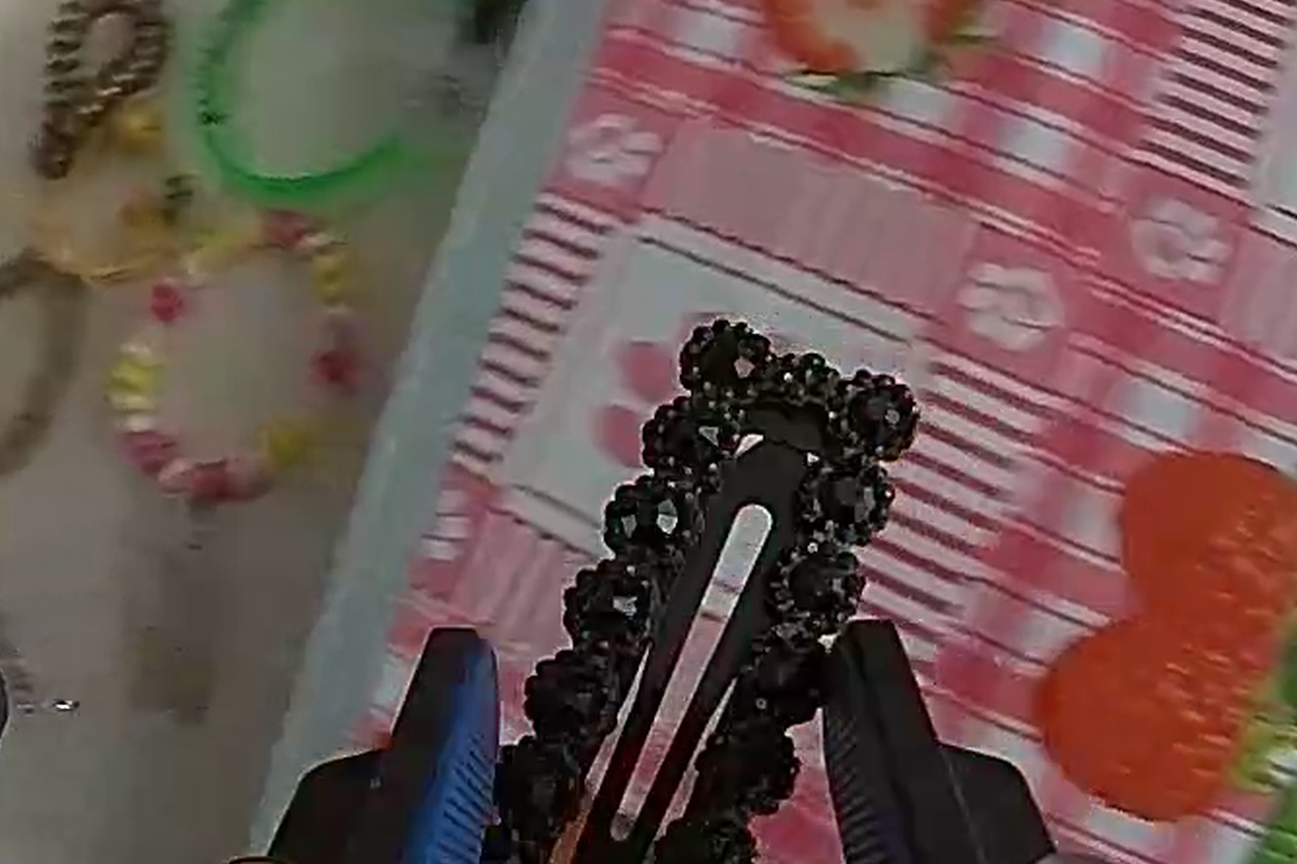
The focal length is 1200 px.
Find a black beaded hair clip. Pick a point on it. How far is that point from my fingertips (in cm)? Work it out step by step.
Where the fingertips would meet: at (663, 694), depth ≈ 12.9 cm
Black beaded hair clip: at (787, 435), depth ≈ 12.9 cm
Forward = object depth - fingertip depth = 12.9 - 12.9 = 0.0 cm
Right of the fingertips ≈ 1.3 cm
Down from the fingertips ≈ -2.9 cm
Distance = sqrt(forward^2 + right^2 + down^2) = sqrt(0.0^2 + 1.3^2 + (-2.9)^2) = 3.2 cm
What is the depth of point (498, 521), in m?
0.260
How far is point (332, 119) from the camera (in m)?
0.290
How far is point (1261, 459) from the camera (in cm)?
22.4
